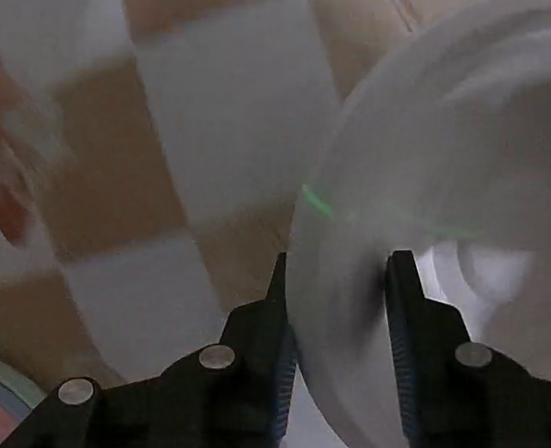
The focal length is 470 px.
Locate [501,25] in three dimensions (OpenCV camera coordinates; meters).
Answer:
(0.041, -0.036, 0.074)

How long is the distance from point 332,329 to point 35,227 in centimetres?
14.7

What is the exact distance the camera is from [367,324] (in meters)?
0.108

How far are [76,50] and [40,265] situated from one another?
3.60 inches

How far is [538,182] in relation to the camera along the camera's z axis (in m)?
0.113

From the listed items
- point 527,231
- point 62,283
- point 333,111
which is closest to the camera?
point 527,231

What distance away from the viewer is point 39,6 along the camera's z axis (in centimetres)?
16.4

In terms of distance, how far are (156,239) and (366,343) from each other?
9.9 cm

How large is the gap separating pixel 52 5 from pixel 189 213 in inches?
4.05

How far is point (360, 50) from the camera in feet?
0.502

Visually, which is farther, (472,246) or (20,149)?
(20,149)

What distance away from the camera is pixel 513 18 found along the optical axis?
0.239 ft

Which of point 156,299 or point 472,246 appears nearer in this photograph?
point 472,246

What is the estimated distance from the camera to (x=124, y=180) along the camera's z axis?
0.572ft

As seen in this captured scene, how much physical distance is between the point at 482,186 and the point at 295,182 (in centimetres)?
7.0

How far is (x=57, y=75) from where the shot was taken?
16.9 cm

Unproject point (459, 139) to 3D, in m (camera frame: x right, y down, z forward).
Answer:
(0.045, -0.020, 0.108)

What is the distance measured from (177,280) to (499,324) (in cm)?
11.6

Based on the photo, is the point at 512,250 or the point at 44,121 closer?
the point at 512,250

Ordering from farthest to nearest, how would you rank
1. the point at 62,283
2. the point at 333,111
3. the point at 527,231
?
the point at 62,283 → the point at 333,111 → the point at 527,231

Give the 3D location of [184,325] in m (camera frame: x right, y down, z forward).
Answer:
(-0.037, 0.041, 0.185)

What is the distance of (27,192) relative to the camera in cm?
18.2

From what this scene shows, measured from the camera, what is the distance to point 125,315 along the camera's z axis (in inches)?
7.40
